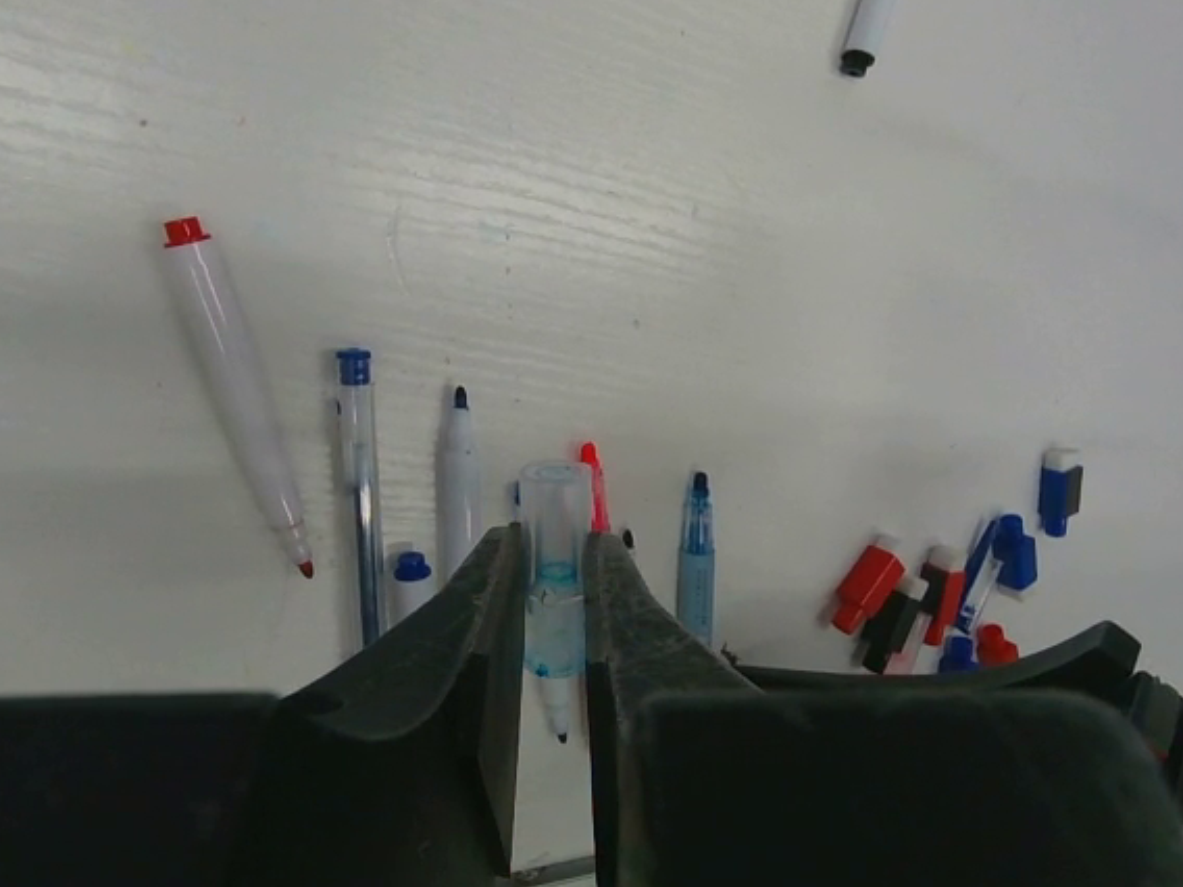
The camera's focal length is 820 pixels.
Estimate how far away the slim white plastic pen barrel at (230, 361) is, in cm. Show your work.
Actual size ≈ 8.7 cm
Endpoints: (176, 221), (312, 575)
Apparent size = √((312 − 176)² + (575 − 221)²) = 379 px
Depth = focal length × actual size / apparent size = 820 × 8.7 / 379 = 18.8 cm
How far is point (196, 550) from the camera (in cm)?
19.1
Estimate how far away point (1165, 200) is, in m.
0.355
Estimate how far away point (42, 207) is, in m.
0.161
